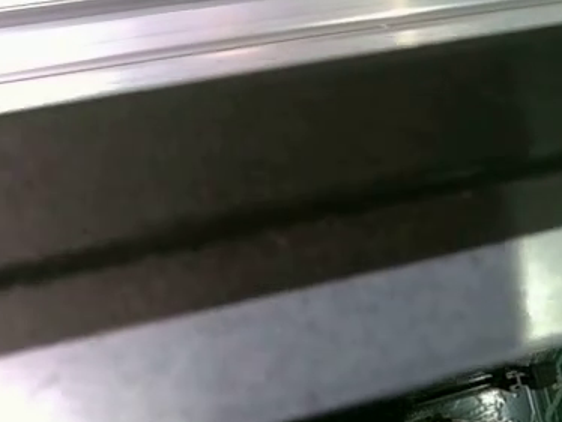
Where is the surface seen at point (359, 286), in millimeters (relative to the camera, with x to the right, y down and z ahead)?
(4, 4, 32)

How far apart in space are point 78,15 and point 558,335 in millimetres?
202

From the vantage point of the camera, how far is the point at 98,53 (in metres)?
0.202

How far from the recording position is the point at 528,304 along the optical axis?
33mm

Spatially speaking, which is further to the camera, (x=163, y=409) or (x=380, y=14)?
(x=380, y=14)

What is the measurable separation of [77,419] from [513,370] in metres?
0.167

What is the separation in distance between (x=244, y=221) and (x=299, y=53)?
0.608 feet

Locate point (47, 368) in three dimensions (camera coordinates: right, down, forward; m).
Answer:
(-0.011, 0.008, 0.030)

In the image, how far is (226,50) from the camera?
20.5cm

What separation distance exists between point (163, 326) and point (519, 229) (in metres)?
0.020

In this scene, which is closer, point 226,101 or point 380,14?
point 226,101

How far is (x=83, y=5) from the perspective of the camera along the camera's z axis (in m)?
0.203

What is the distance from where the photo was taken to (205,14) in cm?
20.6

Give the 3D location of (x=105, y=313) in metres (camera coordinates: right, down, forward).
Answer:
(-0.008, 0.005, 0.030)

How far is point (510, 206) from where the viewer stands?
3.3 centimetres

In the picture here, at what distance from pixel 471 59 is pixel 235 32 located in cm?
18.4

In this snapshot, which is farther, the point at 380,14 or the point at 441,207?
the point at 380,14

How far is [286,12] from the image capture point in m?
0.208

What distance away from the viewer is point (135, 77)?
20.2 cm

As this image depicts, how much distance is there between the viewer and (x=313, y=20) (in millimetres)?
208
